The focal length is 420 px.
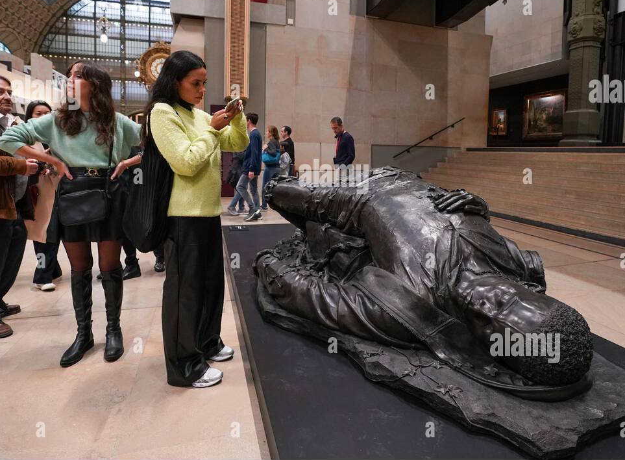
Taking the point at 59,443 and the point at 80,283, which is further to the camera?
the point at 80,283

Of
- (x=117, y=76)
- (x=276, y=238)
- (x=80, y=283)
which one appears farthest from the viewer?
(x=117, y=76)

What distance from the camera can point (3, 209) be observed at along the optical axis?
2952 mm

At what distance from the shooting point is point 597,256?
501 cm

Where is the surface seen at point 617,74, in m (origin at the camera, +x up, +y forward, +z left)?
(4.76, 12.30, -9.35)

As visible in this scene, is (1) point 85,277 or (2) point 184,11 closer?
(1) point 85,277

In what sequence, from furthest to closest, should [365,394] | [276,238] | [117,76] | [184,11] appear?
[117,76], [184,11], [276,238], [365,394]

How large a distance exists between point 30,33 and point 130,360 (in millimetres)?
33294

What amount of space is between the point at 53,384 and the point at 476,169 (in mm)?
10350

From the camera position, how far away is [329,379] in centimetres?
205

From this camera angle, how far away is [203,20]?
10659 millimetres

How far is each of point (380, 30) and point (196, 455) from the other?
1225 cm

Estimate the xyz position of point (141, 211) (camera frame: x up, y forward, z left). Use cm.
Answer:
(9, 206, 81)

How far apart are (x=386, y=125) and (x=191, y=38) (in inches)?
225

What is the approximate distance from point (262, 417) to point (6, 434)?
3.64 feet

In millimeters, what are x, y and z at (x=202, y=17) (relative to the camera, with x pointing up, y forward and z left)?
(5360, 10587, 2753)

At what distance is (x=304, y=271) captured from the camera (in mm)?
2749

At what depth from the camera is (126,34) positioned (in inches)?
1256

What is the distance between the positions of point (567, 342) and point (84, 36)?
3749 centimetres

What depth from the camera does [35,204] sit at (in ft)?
12.8

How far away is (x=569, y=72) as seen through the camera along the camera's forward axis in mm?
13236

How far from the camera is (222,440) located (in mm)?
1916

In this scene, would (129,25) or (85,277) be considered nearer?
(85,277)
